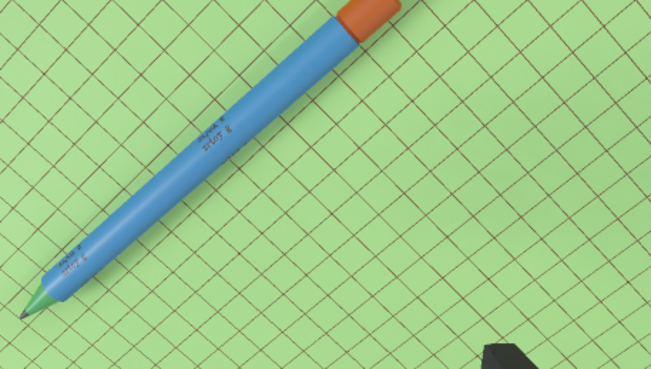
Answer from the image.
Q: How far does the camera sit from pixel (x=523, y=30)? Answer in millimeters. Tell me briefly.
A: Maybe 194 mm.
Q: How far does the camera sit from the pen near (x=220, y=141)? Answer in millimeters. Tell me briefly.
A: Maybe 189 mm.
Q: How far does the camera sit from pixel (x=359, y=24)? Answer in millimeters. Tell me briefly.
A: Maybe 181 mm.
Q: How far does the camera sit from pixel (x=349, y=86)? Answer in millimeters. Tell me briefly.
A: Maybe 196 mm.
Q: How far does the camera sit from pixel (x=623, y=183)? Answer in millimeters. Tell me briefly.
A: Maybe 210 mm.
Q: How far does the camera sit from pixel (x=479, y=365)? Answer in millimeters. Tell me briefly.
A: Maybe 229 mm.
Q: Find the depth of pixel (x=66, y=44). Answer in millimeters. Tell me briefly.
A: Depth: 188 mm.
